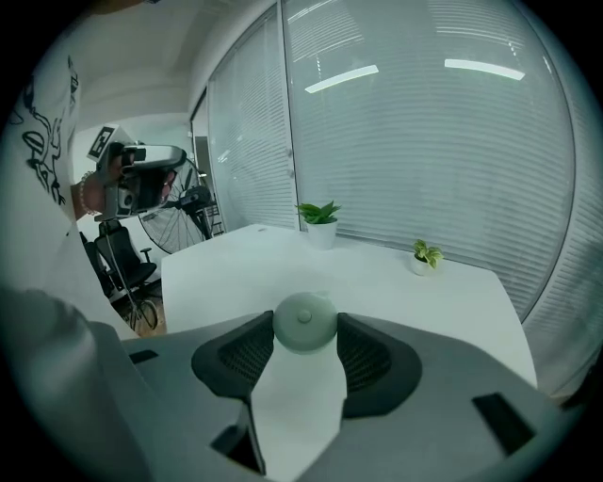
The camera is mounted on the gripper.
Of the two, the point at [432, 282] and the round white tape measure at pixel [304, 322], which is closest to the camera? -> Should be the round white tape measure at pixel [304, 322].
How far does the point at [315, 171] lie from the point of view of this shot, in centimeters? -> 57.4 centimeters.
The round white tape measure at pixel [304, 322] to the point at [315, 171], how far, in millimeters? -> Around 608 millimeters.
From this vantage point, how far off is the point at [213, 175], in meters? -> Looks like 1.301 meters.
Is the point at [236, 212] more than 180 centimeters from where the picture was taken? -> nope
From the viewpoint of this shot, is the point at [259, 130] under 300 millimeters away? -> nope
